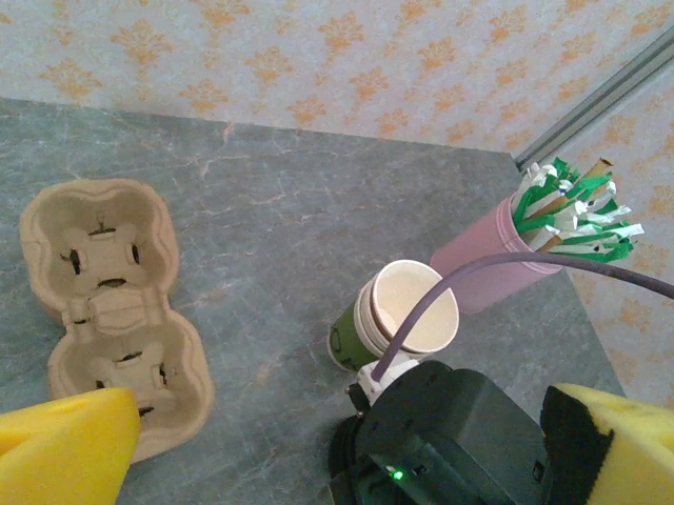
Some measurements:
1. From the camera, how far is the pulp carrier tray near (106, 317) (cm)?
30.2 cm
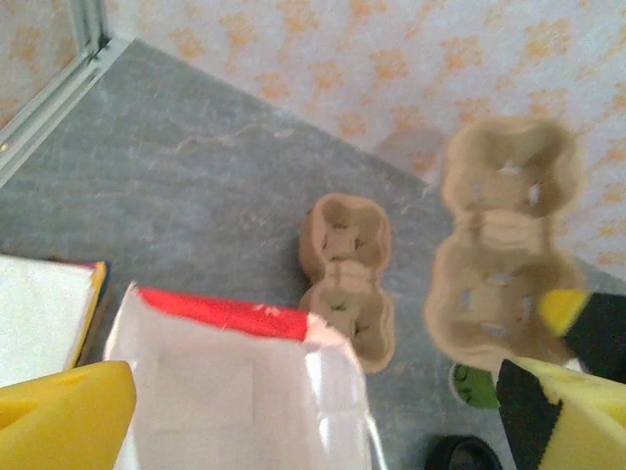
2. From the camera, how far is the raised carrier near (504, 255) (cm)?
29.7 cm
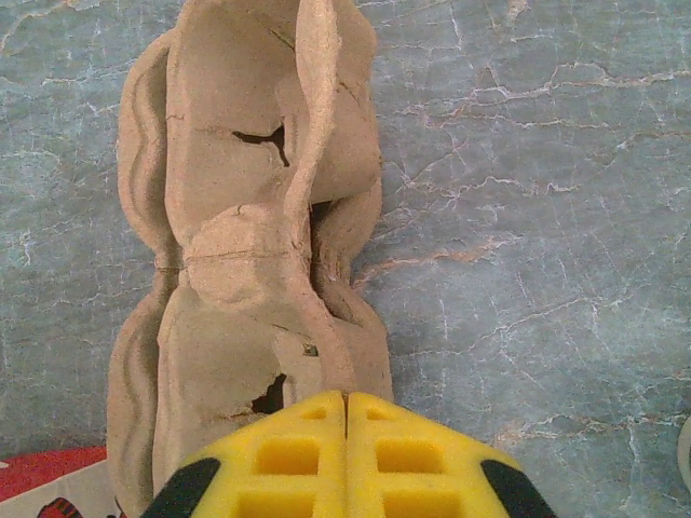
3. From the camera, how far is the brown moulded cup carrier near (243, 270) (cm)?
12.5 cm
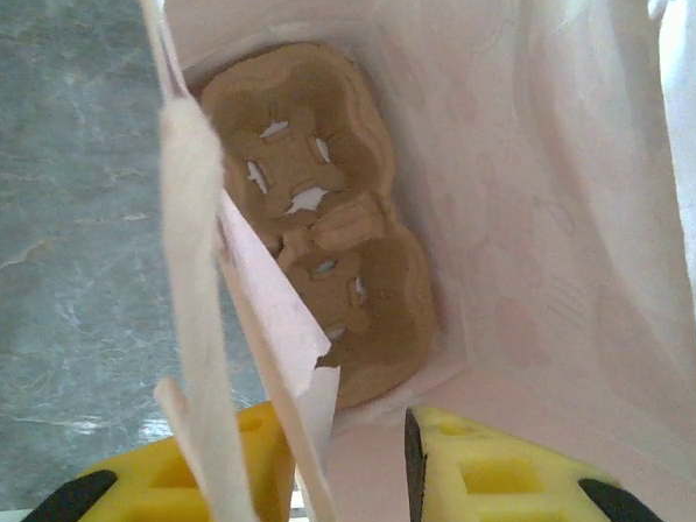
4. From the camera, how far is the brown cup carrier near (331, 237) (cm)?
26.4 cm
